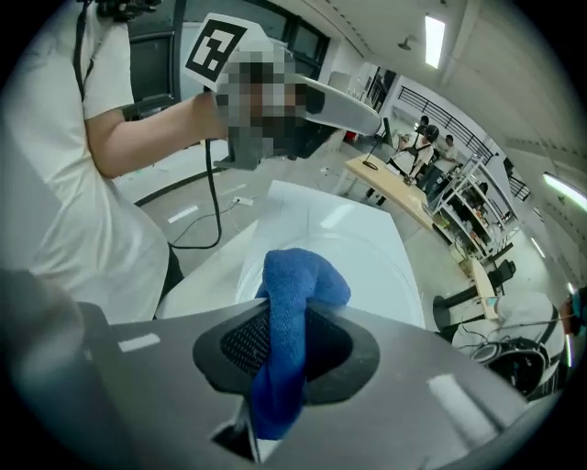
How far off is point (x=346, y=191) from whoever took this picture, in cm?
Close to 219.8cm.
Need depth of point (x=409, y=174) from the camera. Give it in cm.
I'd say 142.1cm.
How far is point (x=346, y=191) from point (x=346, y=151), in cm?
188.8cm or so.
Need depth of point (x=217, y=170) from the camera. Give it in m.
The depth is 1.799m.
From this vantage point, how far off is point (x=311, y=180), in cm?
That's 220.6cm.
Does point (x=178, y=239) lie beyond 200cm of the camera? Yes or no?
no
